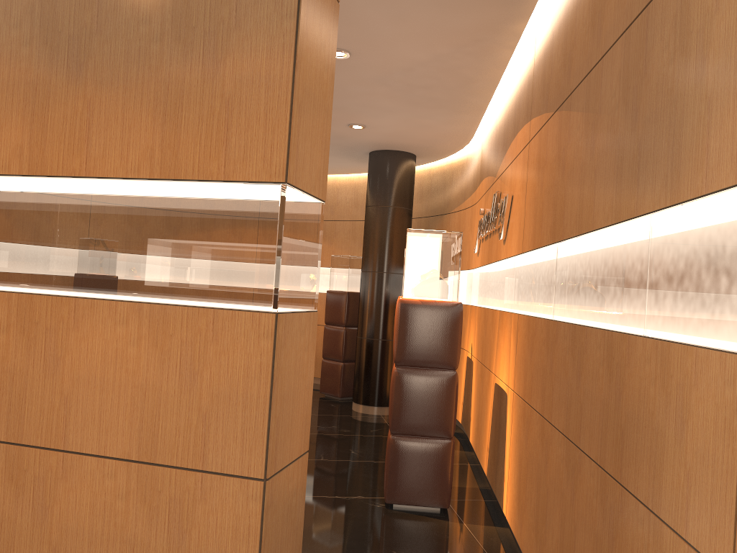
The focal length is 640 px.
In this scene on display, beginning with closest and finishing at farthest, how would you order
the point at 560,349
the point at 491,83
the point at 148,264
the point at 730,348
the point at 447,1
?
the point at 730,348
the point at 148,264
the point at 560,349
the point at 447,1
the point at 491,83

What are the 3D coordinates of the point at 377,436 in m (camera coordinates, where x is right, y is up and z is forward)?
(0.10, -1.69, 6.75)

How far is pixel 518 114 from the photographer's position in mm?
4770

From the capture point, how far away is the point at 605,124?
2.62m

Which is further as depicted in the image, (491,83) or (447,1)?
(491,83)

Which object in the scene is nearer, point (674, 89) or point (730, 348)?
point (730, 348)

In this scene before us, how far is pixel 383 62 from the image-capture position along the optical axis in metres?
4.95

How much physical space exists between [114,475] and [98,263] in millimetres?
697

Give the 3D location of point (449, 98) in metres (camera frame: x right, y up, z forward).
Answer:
(0.73, 1.60, 5.74)

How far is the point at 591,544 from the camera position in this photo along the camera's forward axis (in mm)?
2438

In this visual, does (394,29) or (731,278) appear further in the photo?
(394,29)

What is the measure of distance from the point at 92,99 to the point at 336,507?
130 inches

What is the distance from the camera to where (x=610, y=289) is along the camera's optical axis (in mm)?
2435

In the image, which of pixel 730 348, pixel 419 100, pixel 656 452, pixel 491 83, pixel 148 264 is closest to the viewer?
pixel 730 348

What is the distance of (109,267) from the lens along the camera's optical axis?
212cm

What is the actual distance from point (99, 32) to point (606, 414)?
2247 mm

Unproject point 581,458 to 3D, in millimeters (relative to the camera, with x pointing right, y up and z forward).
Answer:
(883, -754, 2650)

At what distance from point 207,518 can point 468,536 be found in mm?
2568

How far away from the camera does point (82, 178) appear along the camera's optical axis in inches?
84.9

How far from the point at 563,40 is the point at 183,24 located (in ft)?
7.28

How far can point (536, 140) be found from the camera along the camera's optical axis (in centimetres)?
403

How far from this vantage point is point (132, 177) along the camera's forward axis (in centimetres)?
211

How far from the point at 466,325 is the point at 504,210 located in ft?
8.39
